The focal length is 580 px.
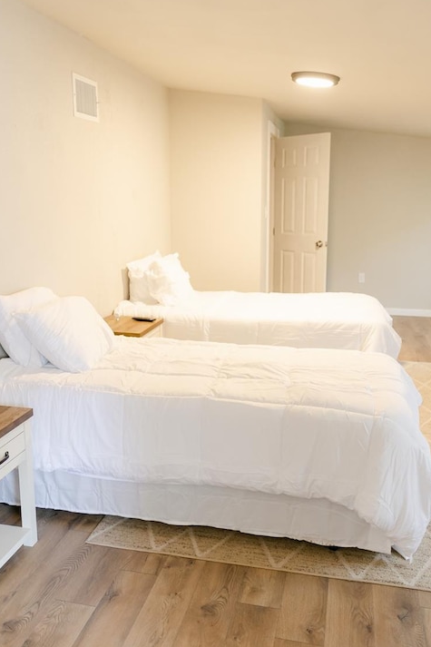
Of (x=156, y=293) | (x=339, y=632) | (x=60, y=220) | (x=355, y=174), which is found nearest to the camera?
(x=339, y=632)

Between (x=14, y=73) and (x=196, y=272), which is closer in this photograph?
(x=14, y=73)

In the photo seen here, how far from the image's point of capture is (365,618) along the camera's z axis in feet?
6.53

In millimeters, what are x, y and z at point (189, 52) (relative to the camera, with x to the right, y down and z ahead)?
(-162, -1671, 3529)

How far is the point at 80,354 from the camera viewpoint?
2739 mm

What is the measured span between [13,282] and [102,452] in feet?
3.30

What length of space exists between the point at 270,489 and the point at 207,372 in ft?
2.04

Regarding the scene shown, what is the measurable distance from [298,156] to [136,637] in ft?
16.2

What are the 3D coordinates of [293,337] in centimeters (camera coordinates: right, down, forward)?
(51, 9, 381)

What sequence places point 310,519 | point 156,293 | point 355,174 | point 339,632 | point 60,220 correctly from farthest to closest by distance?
point 355,174 > point 156,293 > point 60,220 > point 310,519 > point 339,632

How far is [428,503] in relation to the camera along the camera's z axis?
2230mm

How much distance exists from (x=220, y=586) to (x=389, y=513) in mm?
681

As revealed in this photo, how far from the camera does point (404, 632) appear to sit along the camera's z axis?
1.92m

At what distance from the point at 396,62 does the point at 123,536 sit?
2.82 metres

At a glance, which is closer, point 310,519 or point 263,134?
point 310,519

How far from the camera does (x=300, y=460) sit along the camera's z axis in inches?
89.8

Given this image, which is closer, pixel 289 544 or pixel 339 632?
pixel 339 632

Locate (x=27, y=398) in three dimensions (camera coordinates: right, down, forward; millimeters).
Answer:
(-818, 327, 2555)

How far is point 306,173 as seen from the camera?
19.3 ft

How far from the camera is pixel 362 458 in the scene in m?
2.22

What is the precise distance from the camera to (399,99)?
4.30 metres

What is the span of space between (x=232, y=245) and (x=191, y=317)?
1499 millimetres

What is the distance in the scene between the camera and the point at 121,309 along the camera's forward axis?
4.06m
